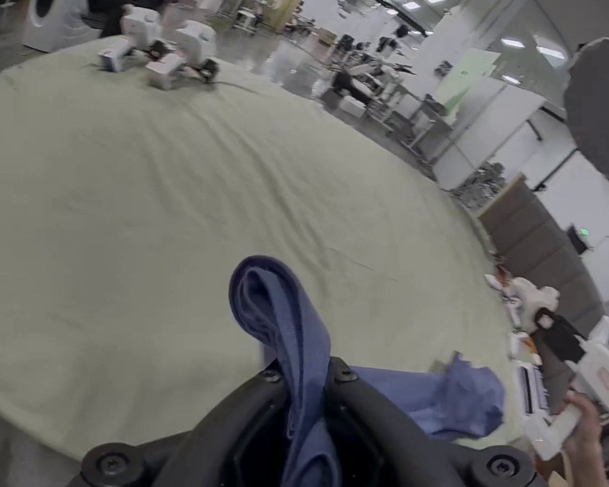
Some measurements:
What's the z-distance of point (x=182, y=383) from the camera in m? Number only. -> 0.214
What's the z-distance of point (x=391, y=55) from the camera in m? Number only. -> 3.135
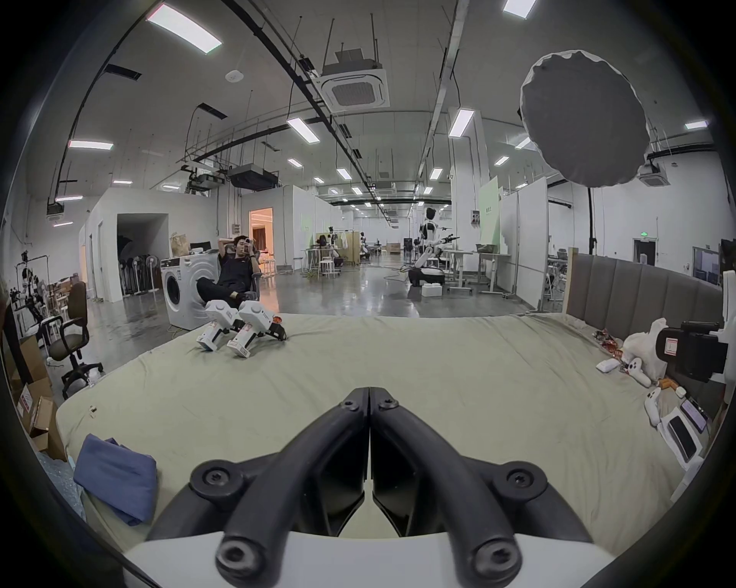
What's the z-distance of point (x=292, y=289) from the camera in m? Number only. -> 4.336
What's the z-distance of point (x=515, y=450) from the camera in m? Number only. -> 0.266
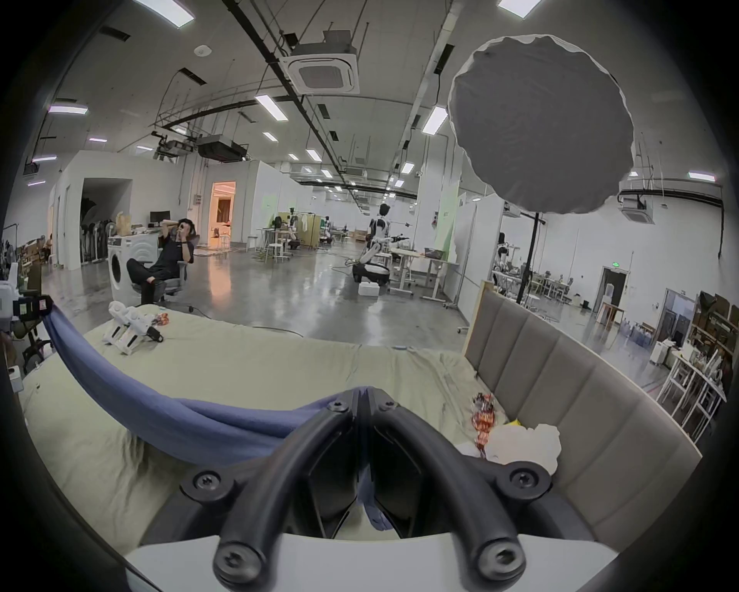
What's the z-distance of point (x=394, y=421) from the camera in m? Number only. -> 0.071
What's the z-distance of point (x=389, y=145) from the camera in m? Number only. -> 5.974
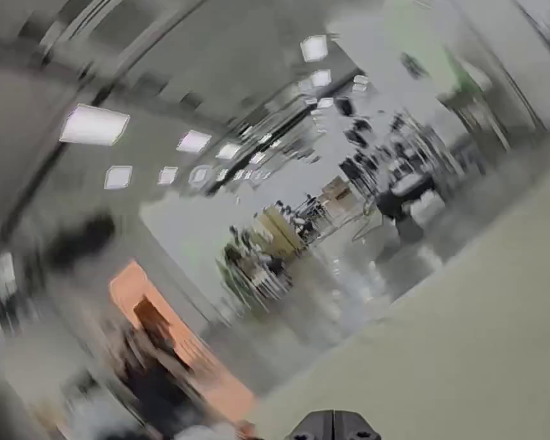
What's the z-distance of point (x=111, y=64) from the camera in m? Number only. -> 3.399
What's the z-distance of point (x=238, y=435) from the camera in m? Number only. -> 0.706
